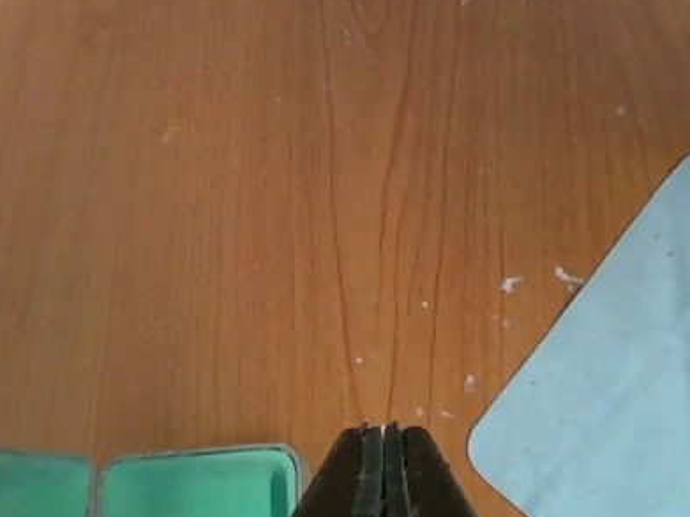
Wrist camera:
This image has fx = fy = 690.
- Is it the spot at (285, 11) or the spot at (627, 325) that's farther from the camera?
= spot at (285, 11)
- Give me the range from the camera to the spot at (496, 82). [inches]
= 10.0
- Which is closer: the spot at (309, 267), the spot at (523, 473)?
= spot at (523, 473)
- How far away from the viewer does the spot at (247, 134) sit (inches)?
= 10.6
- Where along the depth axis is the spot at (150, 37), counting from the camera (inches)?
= 11.6
